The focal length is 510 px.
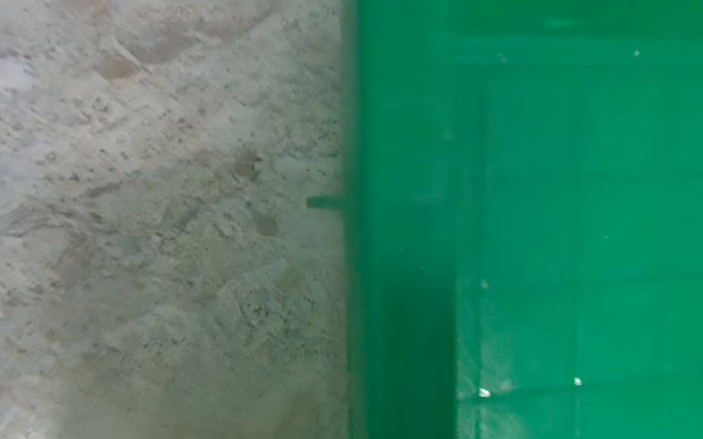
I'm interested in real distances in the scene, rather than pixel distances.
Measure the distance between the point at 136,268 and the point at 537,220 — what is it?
0.324ft

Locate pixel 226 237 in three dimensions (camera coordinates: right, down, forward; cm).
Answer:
(-2.9, 0.4, 11.6)

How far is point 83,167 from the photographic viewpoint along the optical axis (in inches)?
4.19

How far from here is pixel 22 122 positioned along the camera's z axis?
10.3cm

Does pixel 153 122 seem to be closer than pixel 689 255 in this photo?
Yes

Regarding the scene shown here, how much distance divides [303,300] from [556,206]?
6.9 centimetres

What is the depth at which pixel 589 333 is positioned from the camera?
0.466 feet

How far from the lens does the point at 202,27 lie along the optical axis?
112 millimetres

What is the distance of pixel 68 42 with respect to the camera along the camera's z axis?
0.342ft

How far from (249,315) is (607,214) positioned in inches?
3.77

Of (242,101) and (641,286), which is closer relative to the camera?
(242,101)

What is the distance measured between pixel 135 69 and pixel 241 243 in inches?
1.68

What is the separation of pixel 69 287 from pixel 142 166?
0.030 metres

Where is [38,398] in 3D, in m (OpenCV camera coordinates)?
(-0.069, 0.037, 0.106)

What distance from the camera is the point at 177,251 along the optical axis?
0.113 meters

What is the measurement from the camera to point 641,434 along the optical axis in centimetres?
14.8

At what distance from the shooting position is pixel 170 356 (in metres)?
0.113

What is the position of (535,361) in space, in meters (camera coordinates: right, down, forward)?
(0.047, 0.035, 0.138)

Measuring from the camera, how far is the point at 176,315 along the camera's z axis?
4.46 inches

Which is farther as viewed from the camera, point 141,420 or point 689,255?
point 689,255

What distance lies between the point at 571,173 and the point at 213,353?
0.325ft
